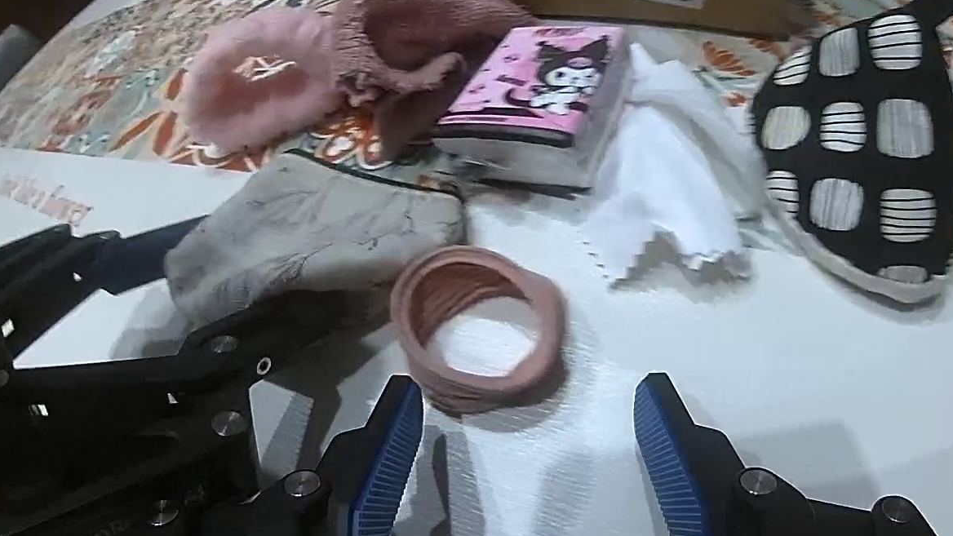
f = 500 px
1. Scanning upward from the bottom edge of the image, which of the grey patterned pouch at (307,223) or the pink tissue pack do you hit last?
the pink tissue pack
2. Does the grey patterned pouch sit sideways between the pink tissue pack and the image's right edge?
no
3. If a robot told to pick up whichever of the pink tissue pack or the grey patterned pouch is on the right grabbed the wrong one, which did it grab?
the grey patterned pouch
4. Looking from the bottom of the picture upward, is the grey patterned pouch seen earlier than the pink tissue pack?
yes
